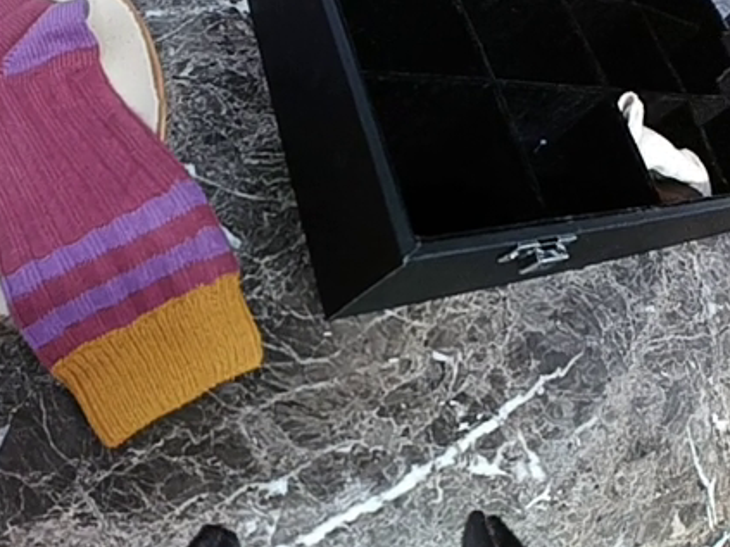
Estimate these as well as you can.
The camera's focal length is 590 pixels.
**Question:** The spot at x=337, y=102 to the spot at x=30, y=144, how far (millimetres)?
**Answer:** 123 mm

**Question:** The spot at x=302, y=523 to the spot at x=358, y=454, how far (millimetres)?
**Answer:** 37 mm

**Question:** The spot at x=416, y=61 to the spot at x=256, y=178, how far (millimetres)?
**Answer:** 107 mm

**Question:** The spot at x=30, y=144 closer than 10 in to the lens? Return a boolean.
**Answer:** true

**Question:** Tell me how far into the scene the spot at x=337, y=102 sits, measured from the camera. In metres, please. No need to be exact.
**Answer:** 0.21 m

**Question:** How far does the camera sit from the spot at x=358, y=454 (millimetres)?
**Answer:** 239 mm

